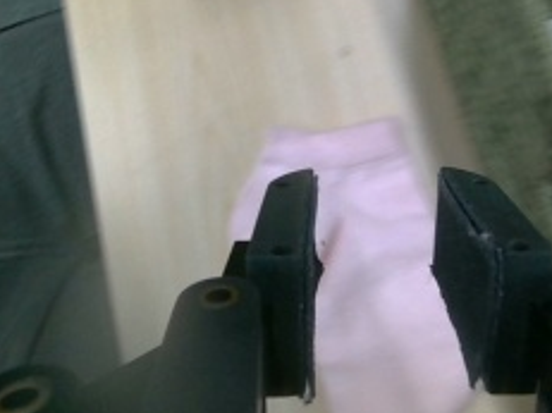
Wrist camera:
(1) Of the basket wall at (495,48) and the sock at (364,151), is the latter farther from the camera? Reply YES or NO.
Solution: YES
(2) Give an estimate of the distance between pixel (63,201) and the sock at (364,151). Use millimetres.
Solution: Around 250 mm, point to point.
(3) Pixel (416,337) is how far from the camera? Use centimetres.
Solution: Pixel (416,337) sits about 23.5 cm away.
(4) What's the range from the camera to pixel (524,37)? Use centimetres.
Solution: 13.5 cm or so.
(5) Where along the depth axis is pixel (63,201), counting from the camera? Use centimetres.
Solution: 40.3 cm from the camera.
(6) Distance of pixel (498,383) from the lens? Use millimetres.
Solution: Pixel (498,383) sits about 77 mm away.
